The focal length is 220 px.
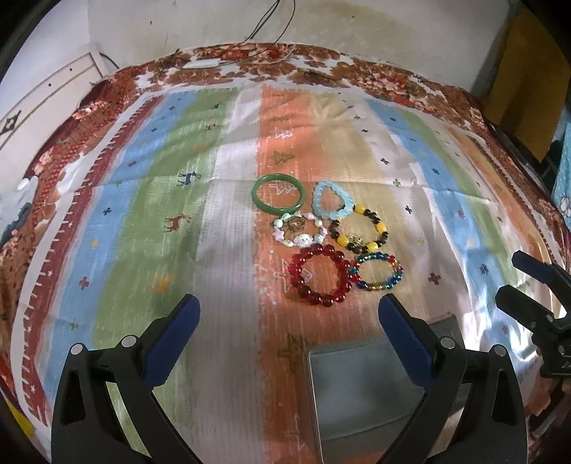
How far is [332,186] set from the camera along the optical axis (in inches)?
12.38

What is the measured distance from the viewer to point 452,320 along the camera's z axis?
0.475ft

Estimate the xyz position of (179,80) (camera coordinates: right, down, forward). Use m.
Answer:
(-0.374, -0.529, 0.538)

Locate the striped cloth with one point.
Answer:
[228, 249]

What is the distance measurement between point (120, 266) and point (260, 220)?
0.618ft

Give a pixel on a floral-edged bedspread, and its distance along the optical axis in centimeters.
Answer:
(356, 71), 66.1 centimeters

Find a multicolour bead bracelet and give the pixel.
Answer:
[378,271]

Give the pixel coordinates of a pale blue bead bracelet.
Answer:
(331, 199)

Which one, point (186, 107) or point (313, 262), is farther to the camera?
point (186, 107)

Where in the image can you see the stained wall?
[214,21]

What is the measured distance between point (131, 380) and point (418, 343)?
101 mm

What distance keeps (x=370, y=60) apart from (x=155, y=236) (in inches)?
42.40

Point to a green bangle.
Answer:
(278, 194)

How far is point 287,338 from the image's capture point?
19.5 centimetres

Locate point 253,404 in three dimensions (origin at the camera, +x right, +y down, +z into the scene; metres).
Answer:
(-0.032, 0.150, 0.151)

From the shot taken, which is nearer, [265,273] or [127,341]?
[127,341]

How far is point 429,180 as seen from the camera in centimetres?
36.0

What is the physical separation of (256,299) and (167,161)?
27.5 cm

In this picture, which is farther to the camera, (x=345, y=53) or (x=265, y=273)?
(x=345, y=53)

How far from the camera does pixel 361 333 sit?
0.203 m

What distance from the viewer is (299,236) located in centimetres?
25.7

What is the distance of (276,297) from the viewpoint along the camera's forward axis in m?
0.216

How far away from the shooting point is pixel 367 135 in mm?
417
